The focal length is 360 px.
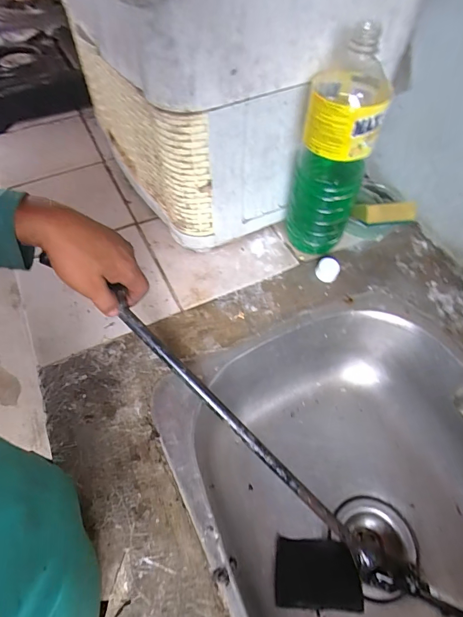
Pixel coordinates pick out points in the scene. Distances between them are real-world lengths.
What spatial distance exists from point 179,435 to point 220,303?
0.186 meters

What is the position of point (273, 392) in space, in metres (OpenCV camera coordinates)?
(0.067, 0.134, 0.571)

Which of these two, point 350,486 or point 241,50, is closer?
point 241,50

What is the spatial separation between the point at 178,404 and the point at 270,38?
1.386 ft

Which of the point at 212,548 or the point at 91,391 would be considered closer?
the point at 212,548

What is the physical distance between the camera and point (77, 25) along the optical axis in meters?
0.493

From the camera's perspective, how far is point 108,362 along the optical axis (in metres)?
0.460

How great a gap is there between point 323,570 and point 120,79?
26.90 inches

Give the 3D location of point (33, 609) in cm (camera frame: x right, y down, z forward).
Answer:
(-11.8, 17.9, 21.2)

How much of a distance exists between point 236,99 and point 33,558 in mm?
448

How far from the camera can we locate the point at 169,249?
22.34 inches

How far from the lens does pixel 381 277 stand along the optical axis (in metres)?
0.547

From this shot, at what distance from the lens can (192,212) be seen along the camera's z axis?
0.500 metres

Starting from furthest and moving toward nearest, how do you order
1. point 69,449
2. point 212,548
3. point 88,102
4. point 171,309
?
1. point 88,102
2. point 171,309
3. point 69,449
4. point 212,548

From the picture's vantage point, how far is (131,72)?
0.405 metres

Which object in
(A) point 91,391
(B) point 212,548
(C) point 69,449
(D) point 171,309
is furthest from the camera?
(D) point 171,309

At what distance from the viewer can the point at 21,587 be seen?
211mm

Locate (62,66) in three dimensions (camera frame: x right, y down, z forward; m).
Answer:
(-0.349, -0.499, 0.738)

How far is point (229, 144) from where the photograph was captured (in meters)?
0.435

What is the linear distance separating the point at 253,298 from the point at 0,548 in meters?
0.384

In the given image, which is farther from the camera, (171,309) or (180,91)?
(171,309)

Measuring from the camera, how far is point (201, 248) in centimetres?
55.5

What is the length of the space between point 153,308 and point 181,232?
12.2cm
